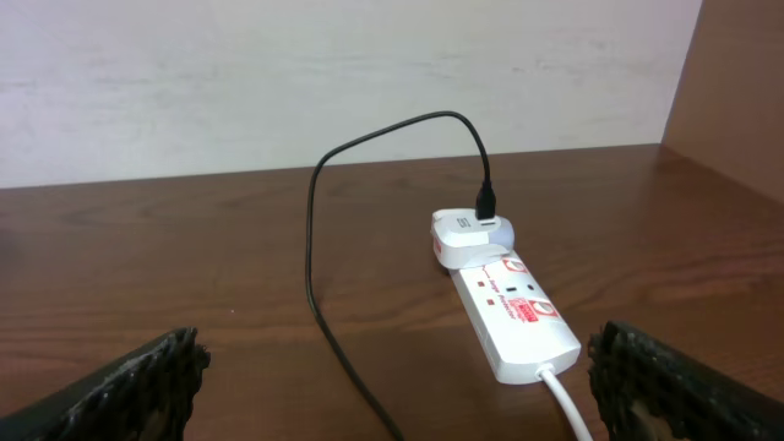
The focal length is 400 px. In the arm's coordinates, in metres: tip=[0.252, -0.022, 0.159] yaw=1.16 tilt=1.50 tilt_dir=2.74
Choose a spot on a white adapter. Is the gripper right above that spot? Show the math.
White adapter: pixel (466, 233)
Where the gripper would land: below the image
Offset right in the image ≈ 0.061 m
Offset up in the image ≈ 0.231 m
Image right, in the arm's axes = (cos(yaw), sin(yaw)) = (cos(1.16), sin(1.16)) = (0.399, 0.917)
Image up, in the arm's axes = (-sin(yaw), cos(yaw)) = (-0.917, 0.399)
Move = offset right × image right + offset up × image up = 0.061 × (0.399, 0.917) + 0.231 × (-0.917, 0.399) = (-0.187, 0.148) m
New position = tip + move = (0.252, -0.022) + (-0.187, 0.148) = (0.065, 0.126) m
Distance to move = √((-0.187)² + 0.148²) = 0.238 m
Lined up (within 0.02 m)? 0.238 ≥ 0.02, so no
